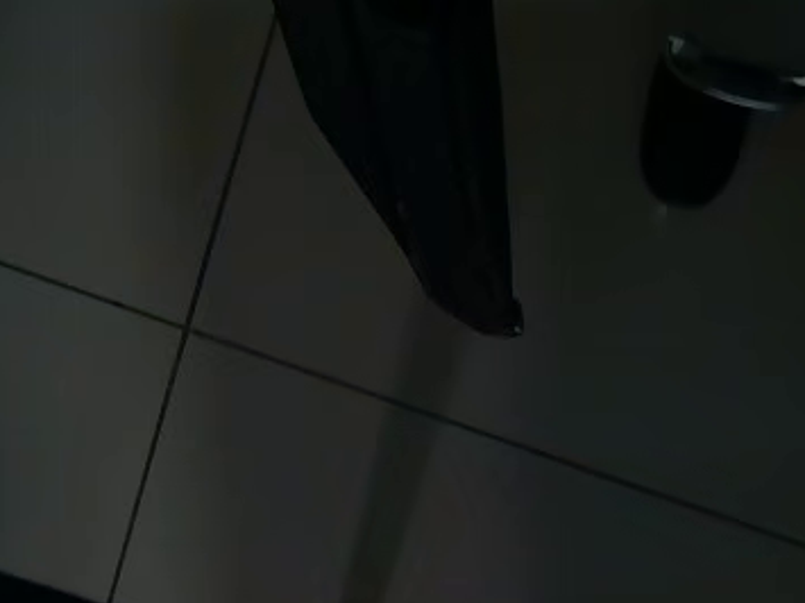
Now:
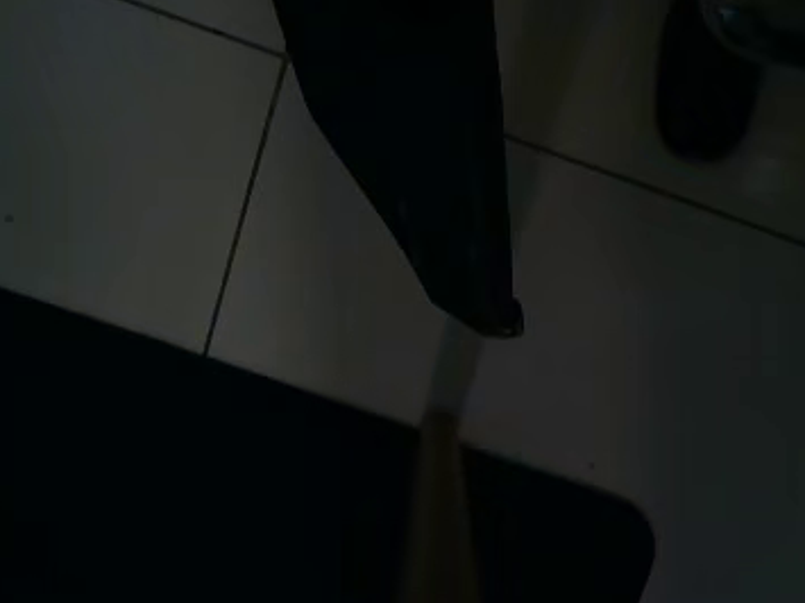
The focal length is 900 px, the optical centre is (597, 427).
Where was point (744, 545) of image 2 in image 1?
out of view
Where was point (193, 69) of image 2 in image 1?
[95, 339]
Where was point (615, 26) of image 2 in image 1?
hidden
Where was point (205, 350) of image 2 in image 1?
[108, 601]
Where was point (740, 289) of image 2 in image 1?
[630, 547]
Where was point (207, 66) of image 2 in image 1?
[109, 337]
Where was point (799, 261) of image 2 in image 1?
[686, 522]
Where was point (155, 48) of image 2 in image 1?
[57, 320]
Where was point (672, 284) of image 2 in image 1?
[565, 543]
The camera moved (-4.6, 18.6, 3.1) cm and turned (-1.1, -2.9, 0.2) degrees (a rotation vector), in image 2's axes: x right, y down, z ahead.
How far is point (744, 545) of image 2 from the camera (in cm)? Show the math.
Same point in image 1: out of view, so can't triangulate
Depth by eye ≈ 73.1 cm
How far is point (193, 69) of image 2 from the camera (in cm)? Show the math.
Same point in image 1: (95, 339)
Lens distortion: small
Without the rotation = (95, 339) rotated by (1.1, 2.9, -0.2) degrees = (152, 326)
Disparity in y = 326 - 69 = 257 px
Pixels from centre = 326 - 427 = -101 px
Depth = (focal length * move down - pixels from centre * move ahead) / disparity = (900 * 18.6 - (-101) * 3.1) / 257 = (16740 - (-313.1)) / 257 = 17053.1 / 257 = 66.4 cm
